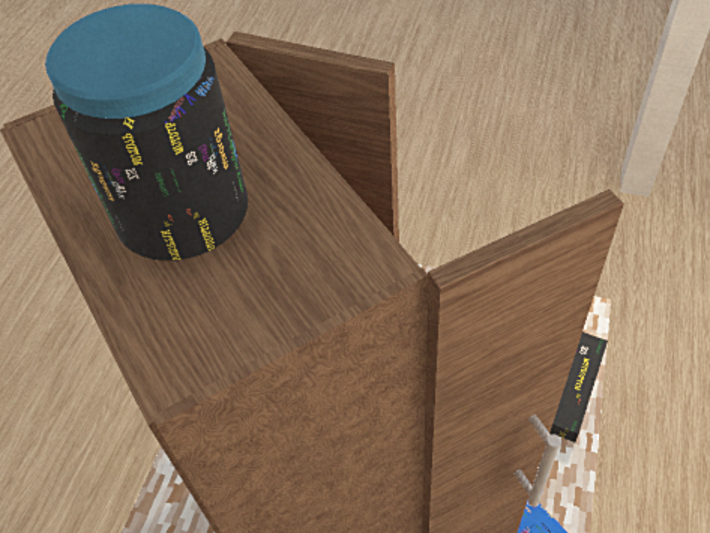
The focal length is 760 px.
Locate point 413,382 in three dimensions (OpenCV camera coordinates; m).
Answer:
(0.040, 0.079, 0.519)

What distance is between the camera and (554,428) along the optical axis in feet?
3.39

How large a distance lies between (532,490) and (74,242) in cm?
47.9

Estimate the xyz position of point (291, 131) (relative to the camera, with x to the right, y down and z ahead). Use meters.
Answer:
(-0.042, -0.091, 0.511)

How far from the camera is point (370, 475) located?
0.59m

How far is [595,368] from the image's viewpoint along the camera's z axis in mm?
1075

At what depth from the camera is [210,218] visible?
428mm

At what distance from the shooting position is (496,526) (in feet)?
2.84

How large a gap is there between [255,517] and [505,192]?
2.08 m

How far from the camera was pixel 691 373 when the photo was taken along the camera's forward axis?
204.8 centimetres

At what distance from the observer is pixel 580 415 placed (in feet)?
3.39

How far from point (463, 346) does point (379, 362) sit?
6.0 cm

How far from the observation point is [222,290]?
43.4 centimetres

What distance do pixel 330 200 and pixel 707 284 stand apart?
2049 millimetres

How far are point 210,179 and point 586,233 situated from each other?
226mm

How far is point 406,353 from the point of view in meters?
0.48

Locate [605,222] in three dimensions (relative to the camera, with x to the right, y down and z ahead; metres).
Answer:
(0.154, -0.027, 0.463)
